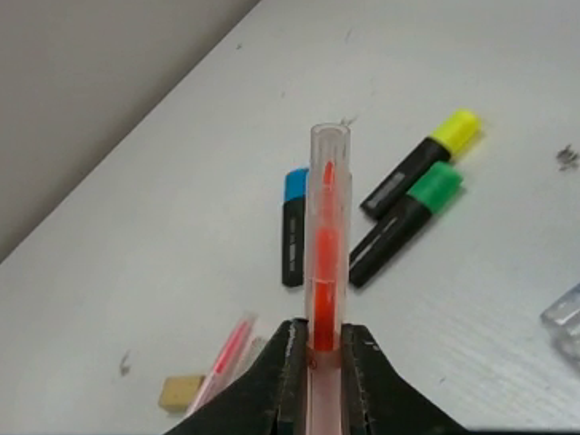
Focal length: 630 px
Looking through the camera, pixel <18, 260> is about 68.2 centimeters away.
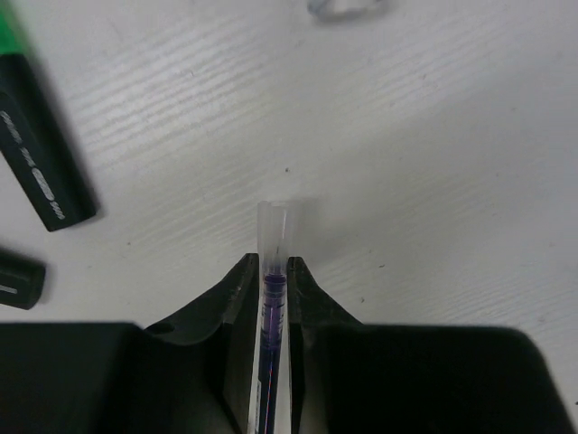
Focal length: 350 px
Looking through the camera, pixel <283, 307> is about 15.4 centimeters away.
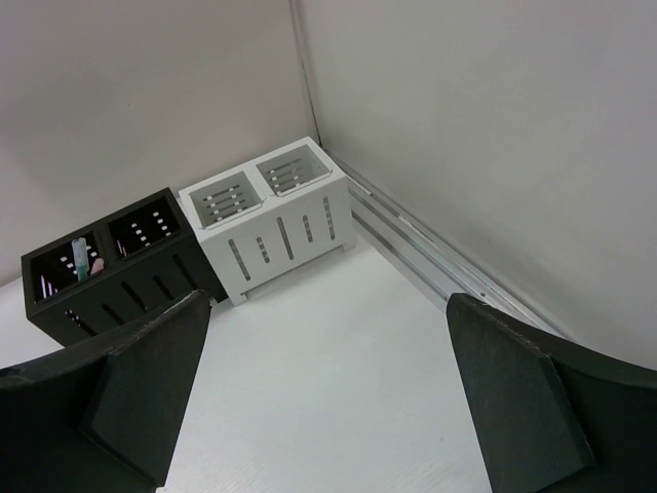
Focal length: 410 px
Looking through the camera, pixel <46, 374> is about 7.3 centimeters away.
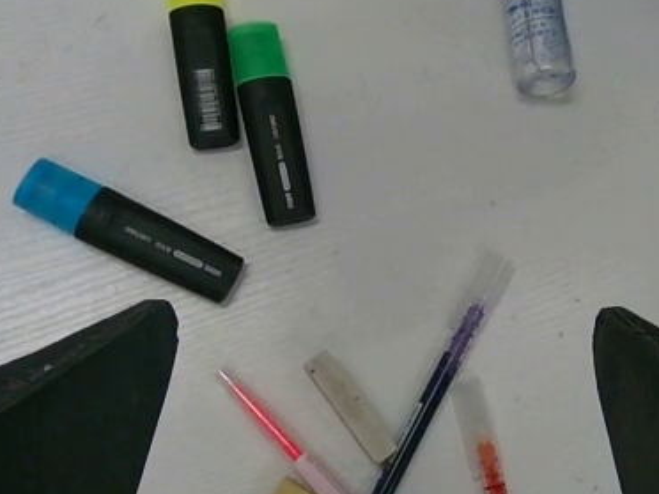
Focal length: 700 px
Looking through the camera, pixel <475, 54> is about 37.4 centimeters away.
